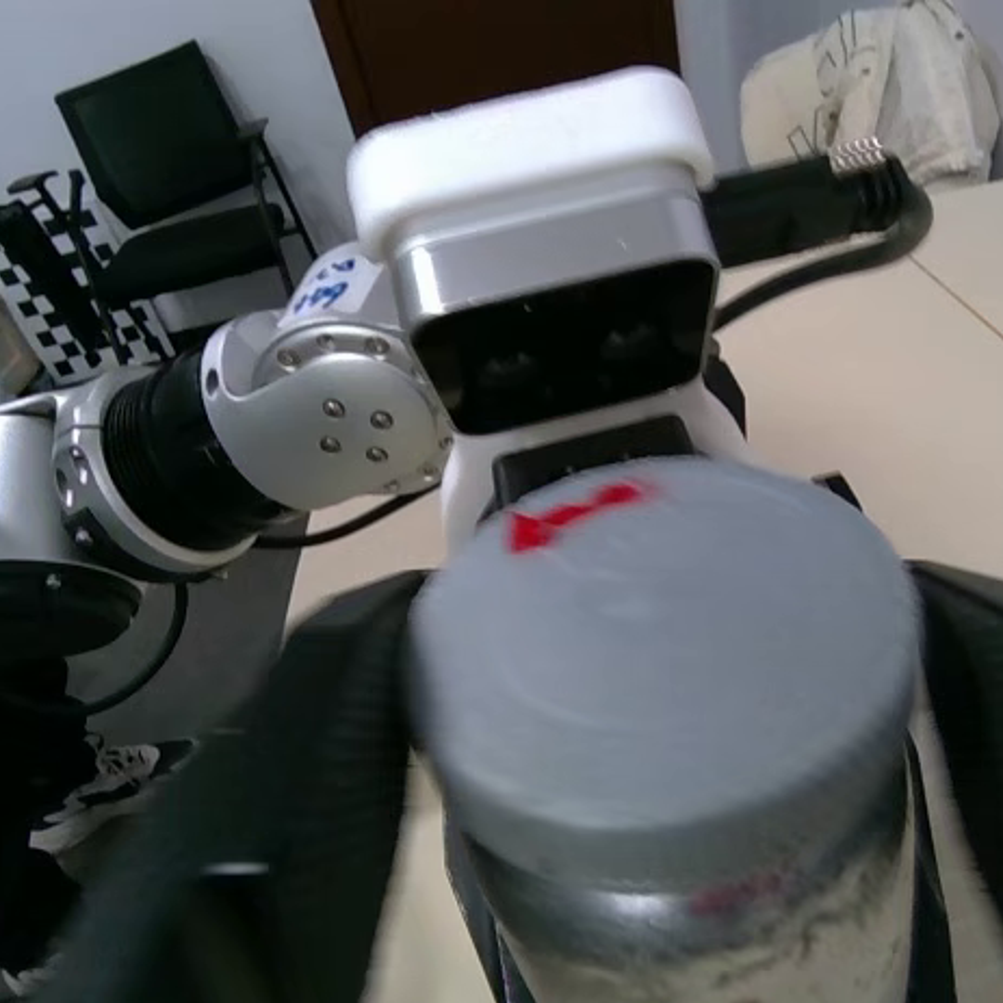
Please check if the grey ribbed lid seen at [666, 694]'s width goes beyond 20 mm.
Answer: yes
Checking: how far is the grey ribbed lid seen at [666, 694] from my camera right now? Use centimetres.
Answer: 7.4 cm
